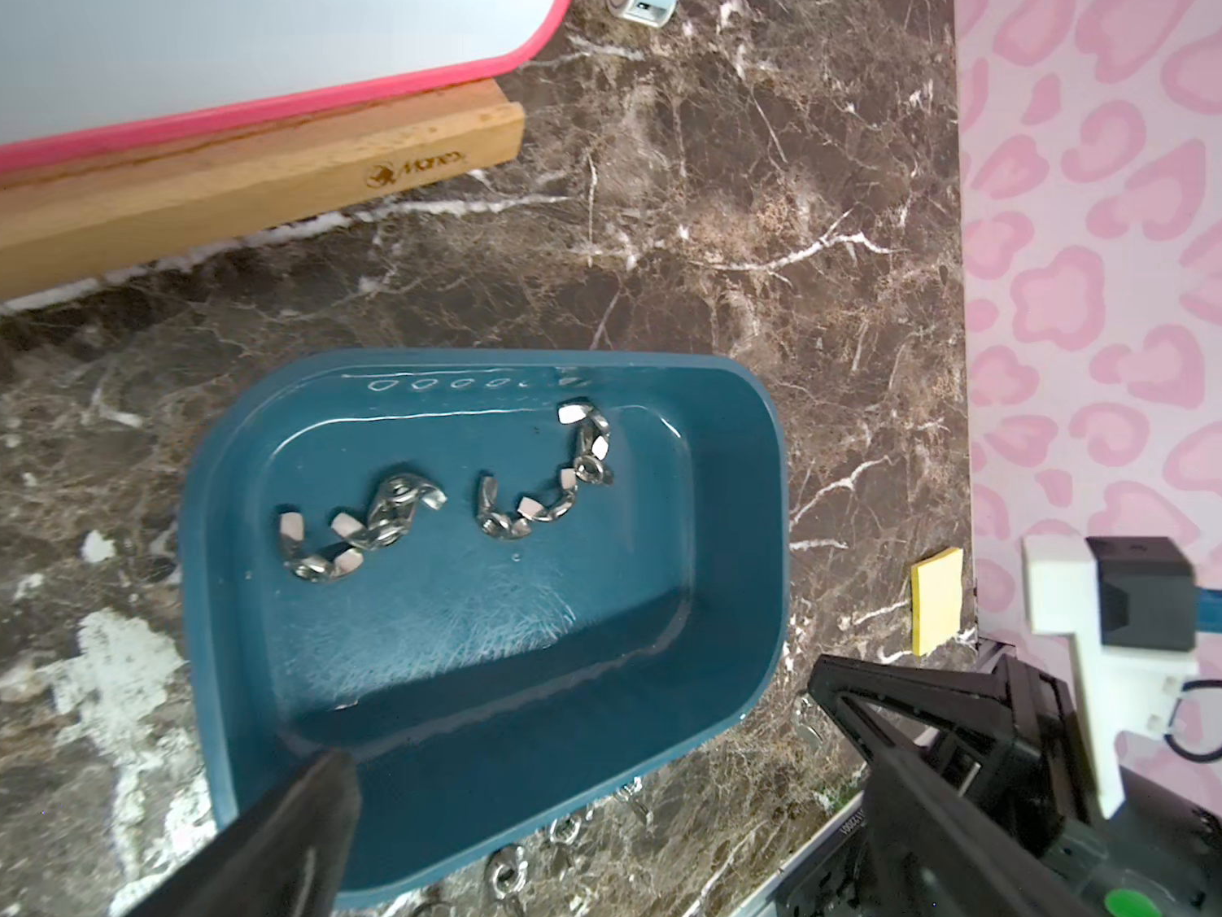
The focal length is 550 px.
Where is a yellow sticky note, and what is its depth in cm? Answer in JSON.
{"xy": [936, 606], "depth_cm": 49.6}
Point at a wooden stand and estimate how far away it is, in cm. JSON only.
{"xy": [183, 196], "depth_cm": 14.3}
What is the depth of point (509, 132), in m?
0.195
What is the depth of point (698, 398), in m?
0.279
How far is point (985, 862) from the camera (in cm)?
6.7
